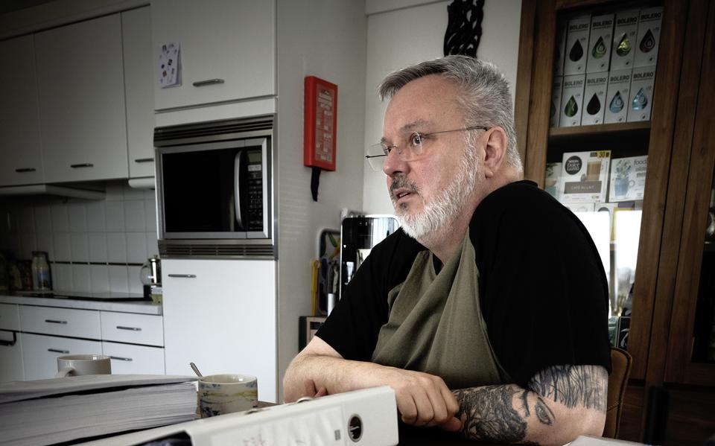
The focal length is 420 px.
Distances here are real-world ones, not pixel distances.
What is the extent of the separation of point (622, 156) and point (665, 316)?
0.64 m

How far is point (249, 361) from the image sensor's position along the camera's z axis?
1.97m

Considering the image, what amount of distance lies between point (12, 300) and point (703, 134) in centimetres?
371

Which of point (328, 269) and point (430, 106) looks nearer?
point (430, 106)

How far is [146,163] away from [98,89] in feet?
1.87

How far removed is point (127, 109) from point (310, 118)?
46.8 inches

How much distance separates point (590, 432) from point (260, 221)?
157 centimetres

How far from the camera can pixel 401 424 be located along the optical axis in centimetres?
65

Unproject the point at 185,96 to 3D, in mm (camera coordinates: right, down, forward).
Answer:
(-846, -624, 2088)

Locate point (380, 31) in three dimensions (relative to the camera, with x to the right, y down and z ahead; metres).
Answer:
(0.13, -1.11, 2.46)

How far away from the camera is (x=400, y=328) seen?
2.90ft

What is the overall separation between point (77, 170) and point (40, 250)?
1084 millimetres

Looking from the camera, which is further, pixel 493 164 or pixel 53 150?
pixel 53 150

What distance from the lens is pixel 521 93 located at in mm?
1805

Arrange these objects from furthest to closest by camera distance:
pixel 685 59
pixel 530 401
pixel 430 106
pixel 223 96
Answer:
pixel 223 96
pixel 685 59
pixel 430 106
pixel 530 401

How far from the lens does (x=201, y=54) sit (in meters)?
2.04

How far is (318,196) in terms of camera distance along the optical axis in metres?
2.19

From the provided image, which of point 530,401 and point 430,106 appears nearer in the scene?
point 530,401

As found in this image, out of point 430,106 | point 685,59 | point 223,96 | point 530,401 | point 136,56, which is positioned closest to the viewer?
point 530,401

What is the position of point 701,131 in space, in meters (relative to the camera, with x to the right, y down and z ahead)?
(1.23, -0.33, 1.51)

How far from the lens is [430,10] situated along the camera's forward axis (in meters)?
2.31

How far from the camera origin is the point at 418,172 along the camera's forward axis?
0.97 metres

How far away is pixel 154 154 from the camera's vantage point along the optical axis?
223cm
